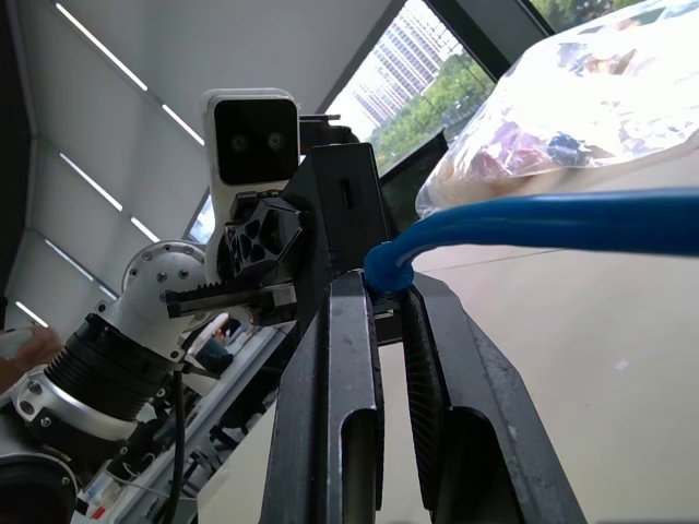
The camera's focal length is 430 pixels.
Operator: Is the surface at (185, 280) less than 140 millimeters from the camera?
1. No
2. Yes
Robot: 1.
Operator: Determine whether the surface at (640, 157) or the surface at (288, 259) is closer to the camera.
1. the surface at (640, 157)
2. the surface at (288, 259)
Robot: 2.
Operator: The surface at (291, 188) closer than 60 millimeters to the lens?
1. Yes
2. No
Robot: 2.
